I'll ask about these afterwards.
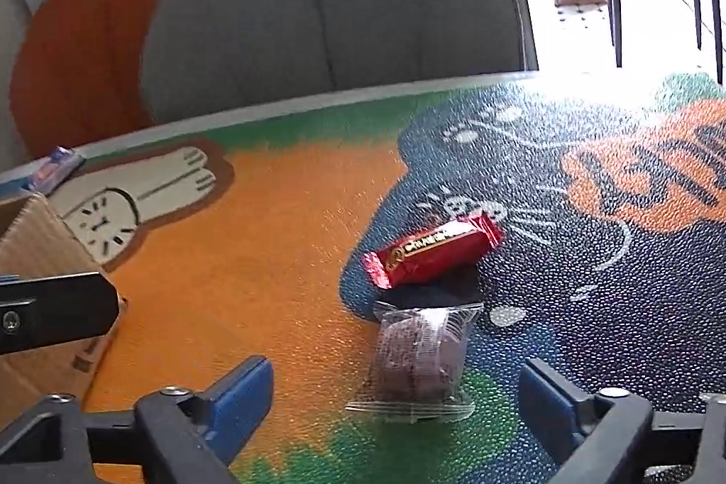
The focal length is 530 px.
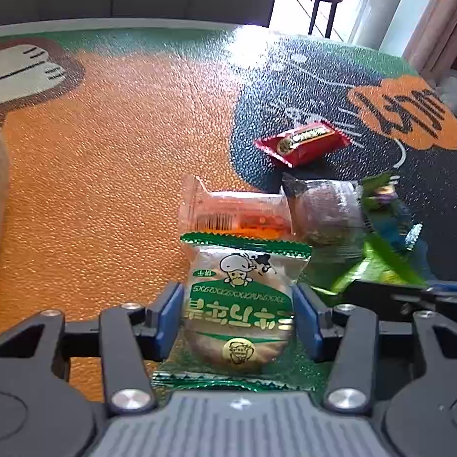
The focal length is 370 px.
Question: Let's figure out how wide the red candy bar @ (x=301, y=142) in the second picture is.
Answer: 2.6 centimeters

